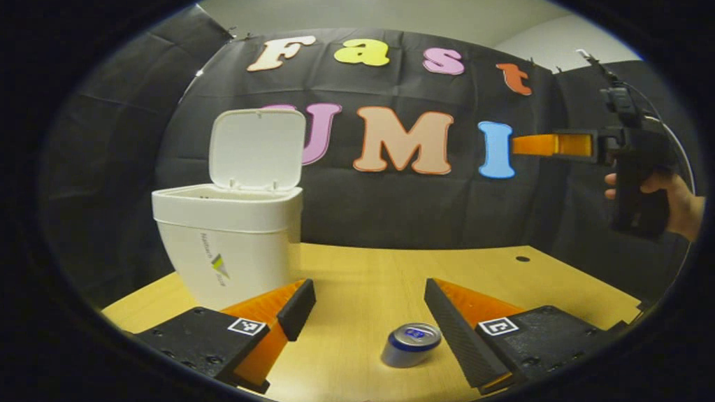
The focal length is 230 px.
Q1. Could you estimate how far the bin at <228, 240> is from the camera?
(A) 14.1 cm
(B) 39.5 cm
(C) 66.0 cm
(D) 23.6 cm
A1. D

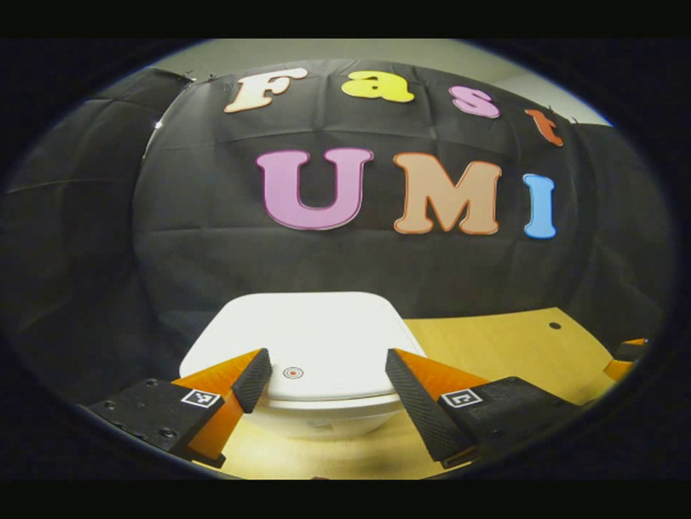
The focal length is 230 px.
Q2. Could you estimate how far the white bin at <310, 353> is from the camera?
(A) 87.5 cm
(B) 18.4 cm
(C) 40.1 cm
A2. B

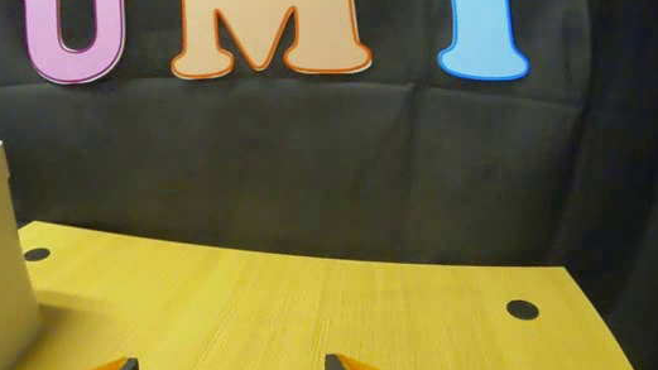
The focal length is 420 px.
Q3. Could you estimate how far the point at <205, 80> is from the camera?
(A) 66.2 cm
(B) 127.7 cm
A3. A

